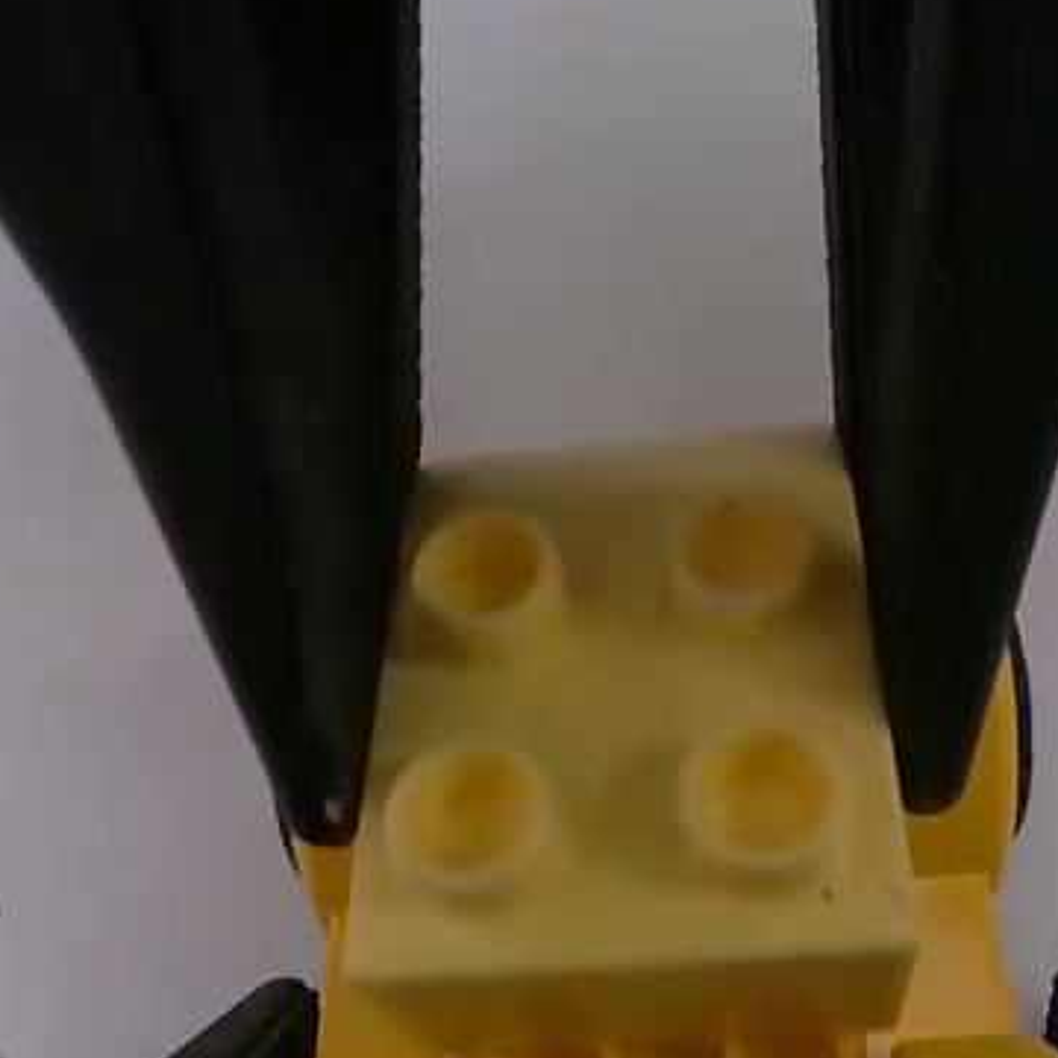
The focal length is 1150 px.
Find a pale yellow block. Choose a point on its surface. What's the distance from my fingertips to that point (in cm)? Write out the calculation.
Where the fingertips would meet: at (686, 1039), depth ~ 9.5 cm
Pale yellow block: at (612, 780), depth ~ 6.9 cm
Ahead = object depth - fingertip depth = 6.9 - 9.5 = -2.6 cm
Right of the fingertips ~ -0.5 cm
Down from the fingertips ~ -2.5 cm
Straight-line distance = sqrt(ahead**2 + right**2 + down**2) = sqrt((-2.6)**2 + (-0.5)**2 + (-2.5)**2) = 3.6 cm
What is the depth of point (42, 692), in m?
0.121
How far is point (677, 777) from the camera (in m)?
0.069
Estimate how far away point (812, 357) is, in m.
0.147
